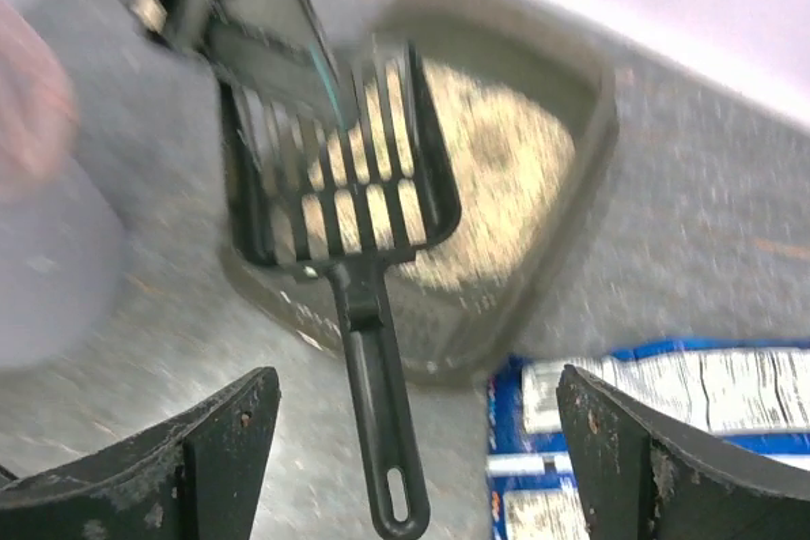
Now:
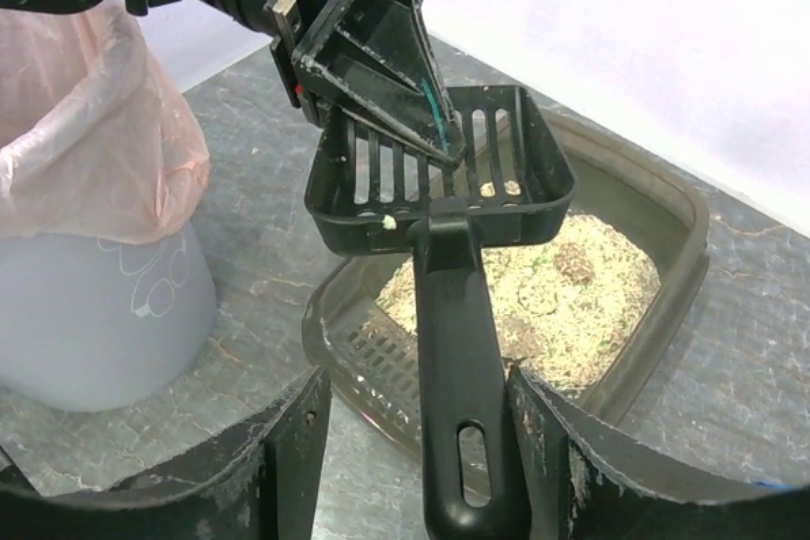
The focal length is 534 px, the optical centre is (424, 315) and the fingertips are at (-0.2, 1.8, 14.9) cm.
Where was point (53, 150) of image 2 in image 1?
out of view
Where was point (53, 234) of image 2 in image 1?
out of view
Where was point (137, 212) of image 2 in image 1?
[0, 162]
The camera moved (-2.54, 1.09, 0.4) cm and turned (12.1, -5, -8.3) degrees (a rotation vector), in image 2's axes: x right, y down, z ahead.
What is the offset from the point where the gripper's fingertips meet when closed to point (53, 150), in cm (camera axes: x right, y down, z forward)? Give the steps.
Same point in image 1: out of view, so can't triangulate
Depth by eye ~ 25.7 cm
Right of the camera ~ -18.1 cm
Down from the camera ~ -8.1 cm
From the fingertips = (right, down, depth) - fingertips = (-18.1, -8.1, 25.7) - (-0.2, 1.8, 14.9) = (-17.9, -9.9, 10.8) cm
Between the fingers? no
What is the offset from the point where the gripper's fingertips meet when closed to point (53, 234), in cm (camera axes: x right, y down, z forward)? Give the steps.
Same point in image 1: out of view, so can't triangulate
Depth by eye ~ 29.0 cm
Right of the camera ~ -20.5 cm
Down from the camera ~ -4.4 cm
From the fingertips = (right, down, depth) - fingertips = (-20.5, -4.4, 29.0) - (-0.2, 1.8, 14.9) = (-20.3, -6.2, 14.1) cm
Between the fingers? no
